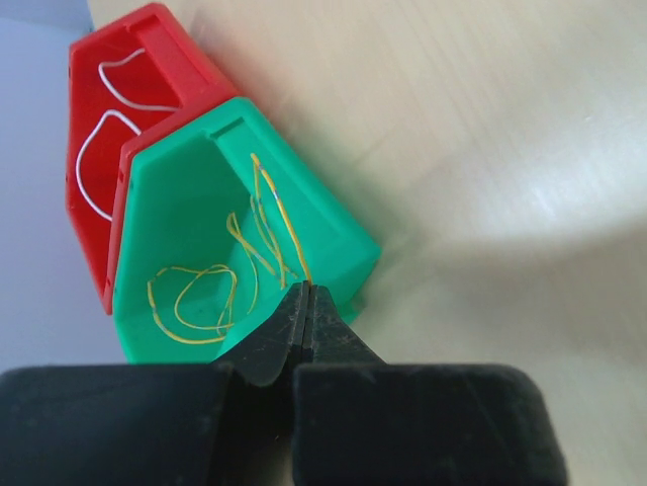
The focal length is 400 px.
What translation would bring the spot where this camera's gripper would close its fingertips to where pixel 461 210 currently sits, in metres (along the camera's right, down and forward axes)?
(0.060, -0.032, 0.009)

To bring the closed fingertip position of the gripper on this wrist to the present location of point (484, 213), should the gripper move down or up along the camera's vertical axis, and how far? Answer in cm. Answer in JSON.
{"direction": "up", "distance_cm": 3.0}

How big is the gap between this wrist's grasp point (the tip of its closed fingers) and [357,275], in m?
0.03

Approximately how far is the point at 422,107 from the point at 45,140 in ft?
1.39

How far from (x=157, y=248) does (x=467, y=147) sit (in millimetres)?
179

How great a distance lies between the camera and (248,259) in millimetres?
263

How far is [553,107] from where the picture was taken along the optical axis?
0.13 m

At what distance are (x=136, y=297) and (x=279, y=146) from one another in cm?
15.0

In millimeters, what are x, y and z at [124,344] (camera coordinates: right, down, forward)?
(-136, 65, 265)

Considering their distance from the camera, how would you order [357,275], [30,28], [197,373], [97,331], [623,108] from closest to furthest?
[197,373], [623,108], [357,275], [97,331], [30,28]

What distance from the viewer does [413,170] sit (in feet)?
0.56

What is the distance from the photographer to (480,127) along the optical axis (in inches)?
5.80

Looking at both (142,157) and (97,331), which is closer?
(142,157)

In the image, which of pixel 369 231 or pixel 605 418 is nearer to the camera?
pixel 605 418

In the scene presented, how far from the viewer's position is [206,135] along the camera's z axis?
0.19 meters

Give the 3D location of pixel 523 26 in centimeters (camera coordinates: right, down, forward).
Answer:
(6.6, -7.5, 13.2)

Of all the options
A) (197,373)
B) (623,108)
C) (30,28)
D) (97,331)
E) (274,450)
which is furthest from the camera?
(30,28)

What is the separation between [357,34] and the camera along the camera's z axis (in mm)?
180

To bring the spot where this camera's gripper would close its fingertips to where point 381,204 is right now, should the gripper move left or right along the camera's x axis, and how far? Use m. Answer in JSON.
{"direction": "right", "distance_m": 0.032}

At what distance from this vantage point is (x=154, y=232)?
0.22 meters

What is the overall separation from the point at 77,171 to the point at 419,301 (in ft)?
0.89

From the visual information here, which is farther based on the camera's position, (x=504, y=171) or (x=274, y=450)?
(x=504, y=171)

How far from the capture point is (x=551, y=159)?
0.434 ft

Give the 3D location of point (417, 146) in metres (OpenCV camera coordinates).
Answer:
(0.038, -0.043, 0.168)

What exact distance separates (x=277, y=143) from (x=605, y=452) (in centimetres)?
17.6

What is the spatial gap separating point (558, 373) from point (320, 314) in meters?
0.10

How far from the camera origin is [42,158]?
0.40 metres
